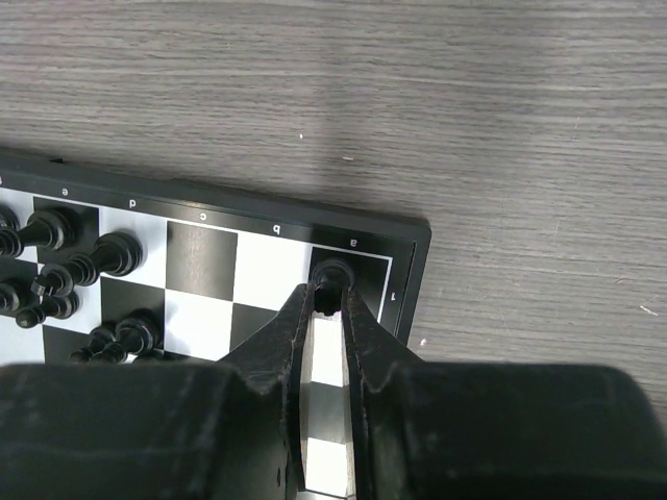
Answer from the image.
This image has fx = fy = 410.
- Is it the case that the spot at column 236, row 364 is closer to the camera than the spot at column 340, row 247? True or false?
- true
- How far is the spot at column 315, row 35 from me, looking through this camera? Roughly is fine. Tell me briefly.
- Close to 16 cm.
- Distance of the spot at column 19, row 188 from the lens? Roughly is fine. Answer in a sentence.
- I'd say 18 cm.
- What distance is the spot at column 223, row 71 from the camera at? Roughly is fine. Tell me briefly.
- Looks like 17 cm.
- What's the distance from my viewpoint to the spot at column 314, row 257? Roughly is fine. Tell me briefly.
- Roughly 17 cm.
